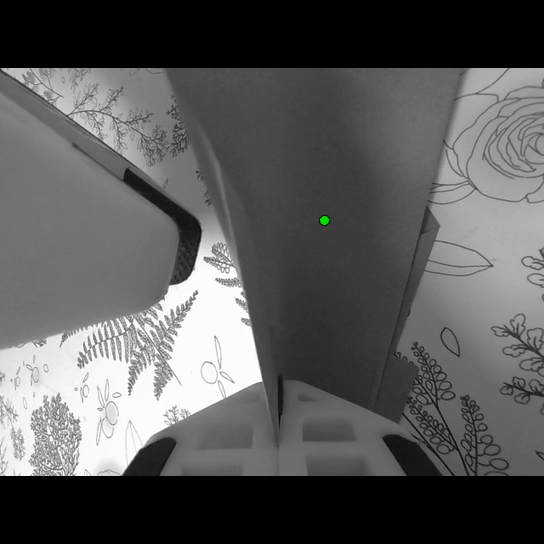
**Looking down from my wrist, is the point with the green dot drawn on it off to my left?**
no

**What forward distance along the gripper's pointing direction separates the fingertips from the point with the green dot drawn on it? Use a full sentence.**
Counting only the direction the gripper points, the point with the green dot drawn on it is ahead of the jaw tips by 25 mm.

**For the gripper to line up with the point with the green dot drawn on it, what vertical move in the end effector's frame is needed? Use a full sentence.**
The up/down offset of the point with the green dot drawn on it from the tool axis, in the gripper frame, is 44 mm up.

